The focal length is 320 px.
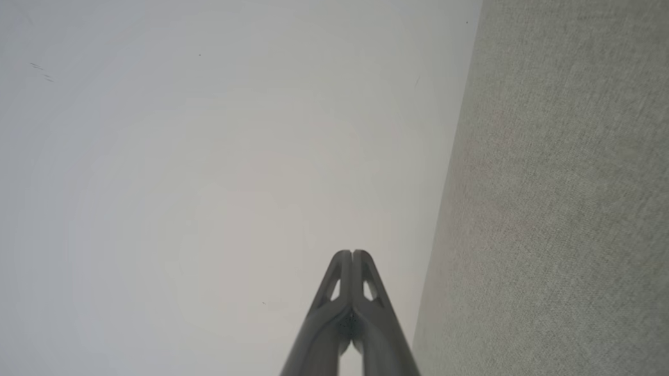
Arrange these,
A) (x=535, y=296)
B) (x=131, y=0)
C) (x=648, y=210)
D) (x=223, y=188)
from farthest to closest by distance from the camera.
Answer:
(x=223, y=188), (x=131, y=0), (x=535, y=296), (x=648, y=210)

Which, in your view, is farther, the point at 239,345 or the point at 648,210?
the point at 239,345

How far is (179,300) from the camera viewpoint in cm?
67.6

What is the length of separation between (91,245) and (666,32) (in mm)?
803

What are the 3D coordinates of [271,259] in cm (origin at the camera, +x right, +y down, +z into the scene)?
(-12.3, 14.1, 61.9)

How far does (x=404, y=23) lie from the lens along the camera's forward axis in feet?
1.609

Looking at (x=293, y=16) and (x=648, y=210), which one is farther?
(x=293, y=16)

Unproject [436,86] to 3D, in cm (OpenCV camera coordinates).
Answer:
(16.8, -16.8, 52.6)

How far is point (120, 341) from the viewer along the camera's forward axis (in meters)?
0.708

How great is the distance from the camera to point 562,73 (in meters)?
0.176

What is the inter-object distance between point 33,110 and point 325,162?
0.479m

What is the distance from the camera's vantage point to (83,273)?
644mm

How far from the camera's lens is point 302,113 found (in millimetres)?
539

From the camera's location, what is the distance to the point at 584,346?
15.1 cm

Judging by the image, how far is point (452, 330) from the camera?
34.2 cm

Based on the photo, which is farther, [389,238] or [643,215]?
[389,238]

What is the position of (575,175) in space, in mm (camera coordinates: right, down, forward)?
(129, -7, 163)

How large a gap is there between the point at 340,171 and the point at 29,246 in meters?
0.608

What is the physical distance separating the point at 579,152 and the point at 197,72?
1.697ft

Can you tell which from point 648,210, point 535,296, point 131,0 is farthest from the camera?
point 131,0

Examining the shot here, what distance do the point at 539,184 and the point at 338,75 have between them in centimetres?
39.2

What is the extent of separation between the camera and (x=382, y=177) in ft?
1.870

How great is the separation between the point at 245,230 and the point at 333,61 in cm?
34.5
